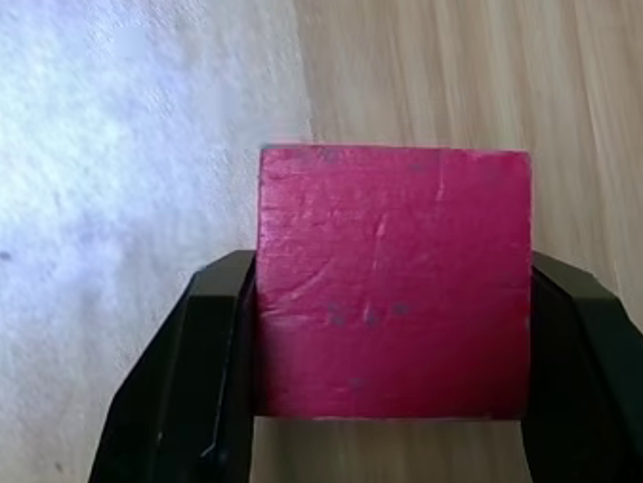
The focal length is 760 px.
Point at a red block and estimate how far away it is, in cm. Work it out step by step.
Location: (394, 279)
Opposite edges: (245, 280), (531, 286)
Apparent size = √((531 - 245)² + (286 - 280)²) = 286 px
Actual size ≈ 4.3 cm
Distance = focal length · actual size / apparent size = 760 · 4.3 / 286 = 11.4 cm
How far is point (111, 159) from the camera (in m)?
0.151
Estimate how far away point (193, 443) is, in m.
0.081
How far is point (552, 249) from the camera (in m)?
0.157
